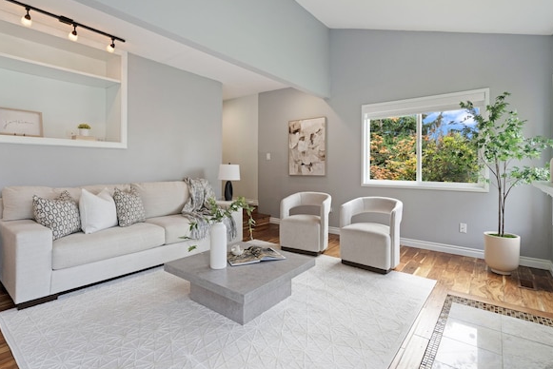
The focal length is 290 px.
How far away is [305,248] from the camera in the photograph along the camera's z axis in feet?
12.2

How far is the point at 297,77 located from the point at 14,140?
3.39 meters

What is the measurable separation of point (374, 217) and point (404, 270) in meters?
1.33

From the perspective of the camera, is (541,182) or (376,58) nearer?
(541,182)

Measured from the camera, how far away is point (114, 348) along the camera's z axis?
1776mm

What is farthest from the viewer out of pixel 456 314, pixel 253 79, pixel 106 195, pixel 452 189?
pixel 253 79

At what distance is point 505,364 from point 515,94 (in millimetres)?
2991

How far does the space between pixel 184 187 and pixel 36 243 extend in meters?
1.94

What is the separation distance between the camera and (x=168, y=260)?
3.22 meters

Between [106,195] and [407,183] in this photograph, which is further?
[407,183]

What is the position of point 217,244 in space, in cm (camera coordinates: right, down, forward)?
(-45, 45, 217)

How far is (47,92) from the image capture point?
3417mm

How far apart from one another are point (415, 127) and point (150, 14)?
3596 millimetres

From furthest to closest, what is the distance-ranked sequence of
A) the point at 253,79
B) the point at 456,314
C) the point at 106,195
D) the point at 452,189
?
the point at 253,79 > the point at 452,189 > the point at 106,195 > the point at 456,314

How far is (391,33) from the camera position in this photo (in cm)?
420

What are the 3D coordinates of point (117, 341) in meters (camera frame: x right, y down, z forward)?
(-1.02, 1.01, 1.84)

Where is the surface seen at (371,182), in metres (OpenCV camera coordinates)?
(1.48, -0.04, 4.55)

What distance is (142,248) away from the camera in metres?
2.92

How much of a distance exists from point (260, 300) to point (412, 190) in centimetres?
295

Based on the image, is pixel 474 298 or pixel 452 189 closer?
pixel 474 298

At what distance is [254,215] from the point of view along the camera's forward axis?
5.63 metres

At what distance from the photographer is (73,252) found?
2417mm

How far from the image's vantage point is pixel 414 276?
3.07 m
